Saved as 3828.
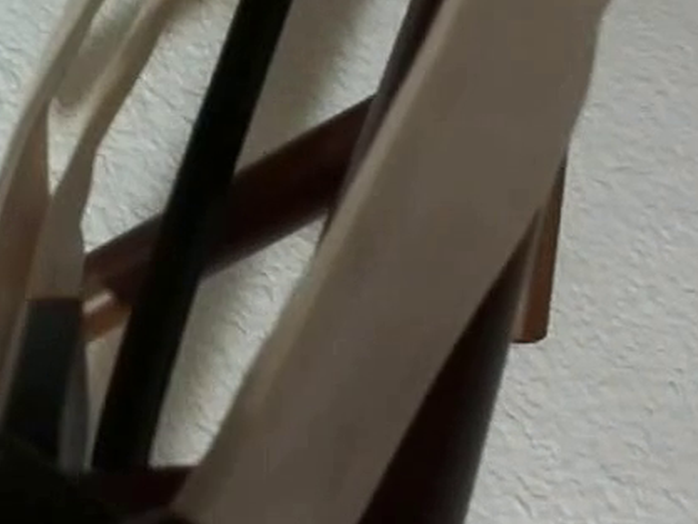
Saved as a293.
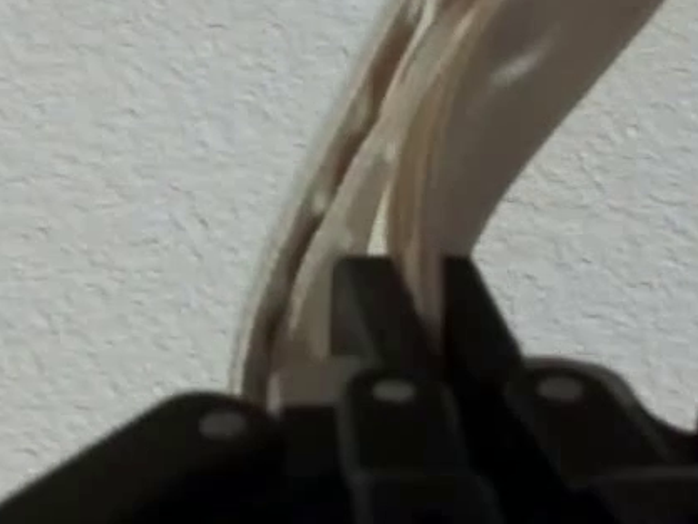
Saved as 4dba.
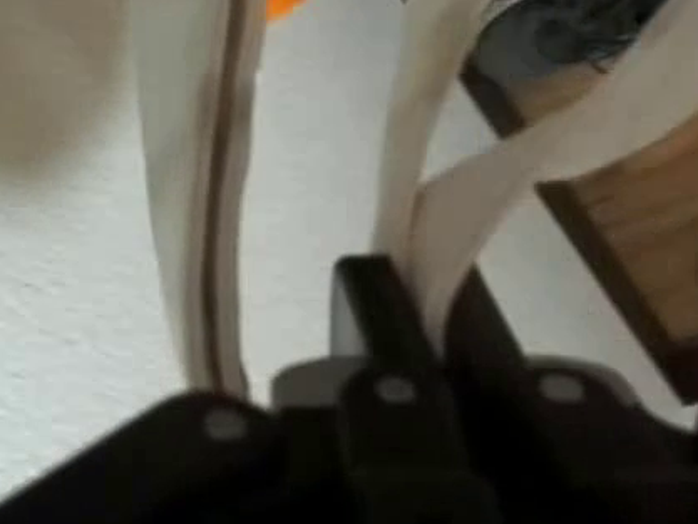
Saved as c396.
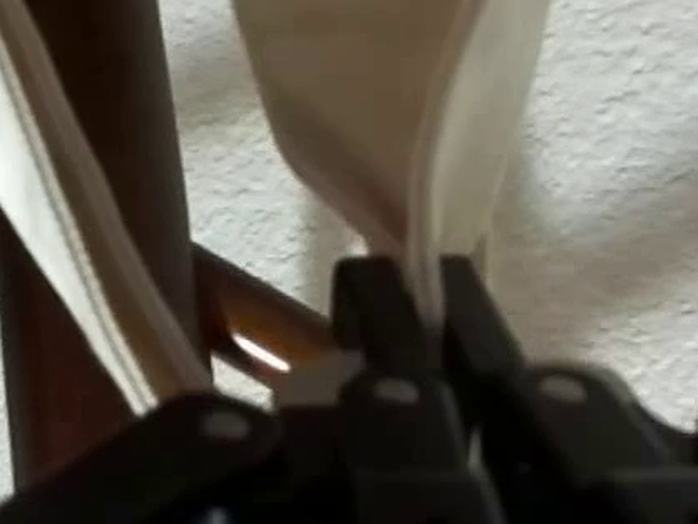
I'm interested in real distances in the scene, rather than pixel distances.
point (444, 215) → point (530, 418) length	4.4 cm
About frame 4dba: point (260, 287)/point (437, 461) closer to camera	point (437, 461)
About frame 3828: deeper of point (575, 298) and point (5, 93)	point (575, 298)
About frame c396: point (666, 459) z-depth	12.2 cm
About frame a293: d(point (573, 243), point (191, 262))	16.3 cm
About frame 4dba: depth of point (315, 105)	96.0 cm
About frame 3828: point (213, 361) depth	49.3 cm
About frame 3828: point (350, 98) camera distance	57.4 cm
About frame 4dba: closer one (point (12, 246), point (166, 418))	point (166, 418)
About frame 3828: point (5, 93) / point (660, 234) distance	33.2 cm
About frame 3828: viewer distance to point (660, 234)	63.2 cm
